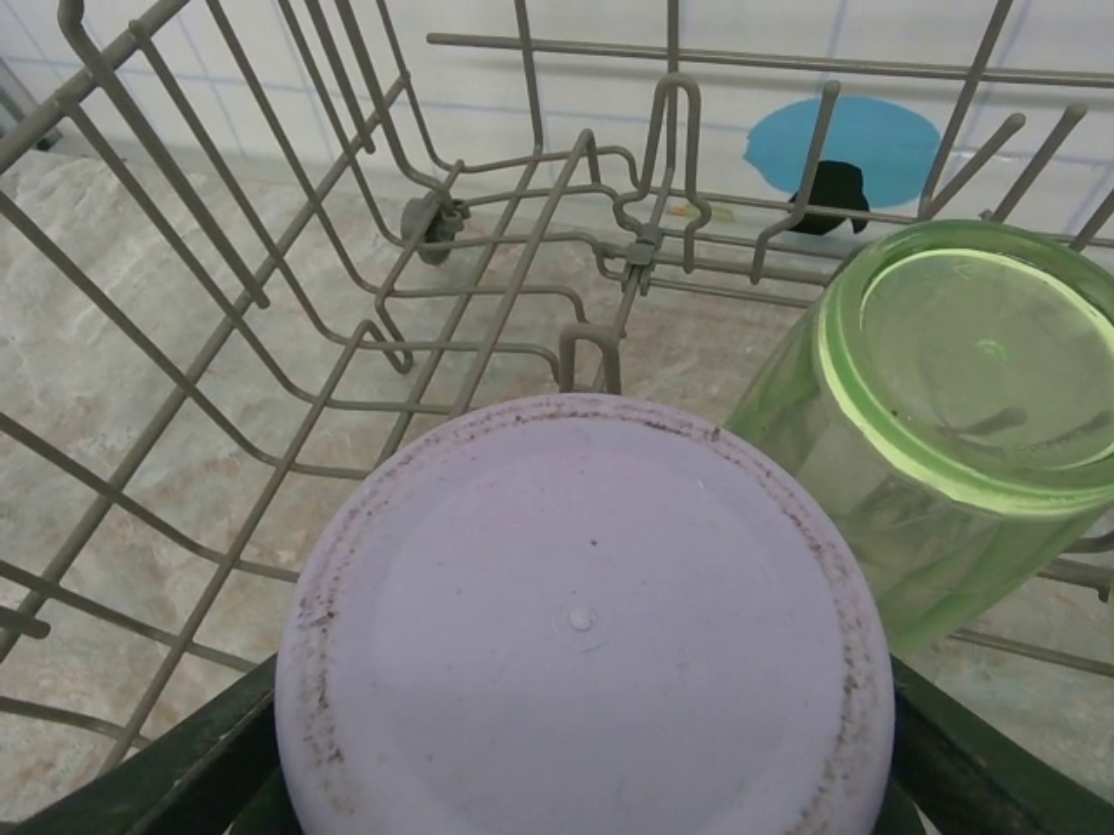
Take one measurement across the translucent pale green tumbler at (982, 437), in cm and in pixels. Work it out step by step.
Actual size ≈ 6.6 cm
Edge pixels: (851, 261), (1064, 546)
Size in pixels = √((1064 - 851)² + (546 - 261)²) = 356 px
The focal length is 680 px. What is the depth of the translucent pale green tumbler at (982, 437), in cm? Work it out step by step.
Depth = focal length × actual size / size in pixels = 680 × 6.6 / 356 = 12.6 cm
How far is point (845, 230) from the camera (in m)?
0.35
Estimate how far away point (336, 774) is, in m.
0.06
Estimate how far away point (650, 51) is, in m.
0.29
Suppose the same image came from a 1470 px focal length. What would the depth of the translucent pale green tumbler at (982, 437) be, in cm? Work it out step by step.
Depth = focal length × actual size / size in pixels = 1470 × 6.6 / 356 = 27.3 cm
